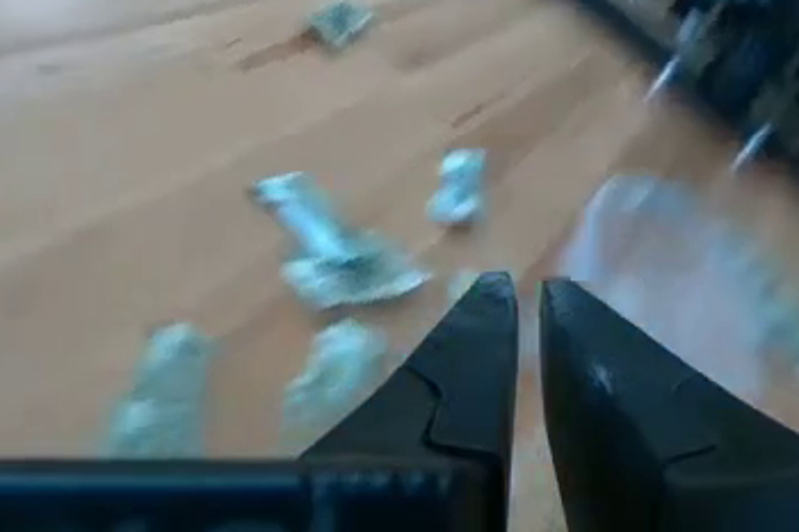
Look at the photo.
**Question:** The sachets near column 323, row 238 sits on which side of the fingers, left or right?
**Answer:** Left

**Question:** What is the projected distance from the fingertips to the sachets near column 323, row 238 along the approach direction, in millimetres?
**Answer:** Approximately 195 mm

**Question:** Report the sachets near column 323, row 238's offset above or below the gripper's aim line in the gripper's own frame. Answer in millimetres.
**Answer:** 74 mm down

